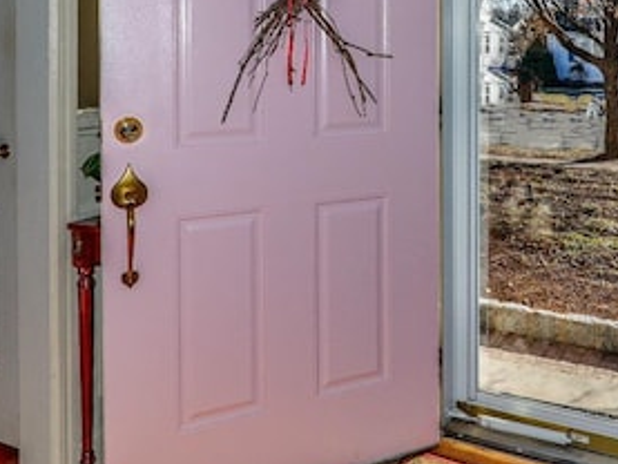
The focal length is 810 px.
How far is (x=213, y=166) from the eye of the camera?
227 centimetres

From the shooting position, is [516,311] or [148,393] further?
[516,311]

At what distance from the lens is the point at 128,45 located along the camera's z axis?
7.00ft

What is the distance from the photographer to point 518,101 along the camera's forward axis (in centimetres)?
266

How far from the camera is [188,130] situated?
7.30 ft

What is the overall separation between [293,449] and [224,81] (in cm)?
108

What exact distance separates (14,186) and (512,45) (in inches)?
65.6

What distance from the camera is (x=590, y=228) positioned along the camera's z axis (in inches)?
104

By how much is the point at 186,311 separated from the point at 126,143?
0.48 meters

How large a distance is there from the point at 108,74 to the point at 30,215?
609 mm

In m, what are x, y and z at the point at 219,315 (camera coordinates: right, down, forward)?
(-0.24, 0.22, 2.34)

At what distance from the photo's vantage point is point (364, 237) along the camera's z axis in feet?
8.20

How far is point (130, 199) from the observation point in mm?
2152

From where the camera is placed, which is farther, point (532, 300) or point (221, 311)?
point (532, 300)

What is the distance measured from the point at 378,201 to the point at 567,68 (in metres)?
0.76

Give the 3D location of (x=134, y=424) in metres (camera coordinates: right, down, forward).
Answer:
(-0.44, 0.50, 2.28)

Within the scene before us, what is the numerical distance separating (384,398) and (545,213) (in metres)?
0.81

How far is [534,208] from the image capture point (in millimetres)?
2722

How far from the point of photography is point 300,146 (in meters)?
2.37

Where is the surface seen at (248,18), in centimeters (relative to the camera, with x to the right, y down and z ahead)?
(-17, -60, 226)
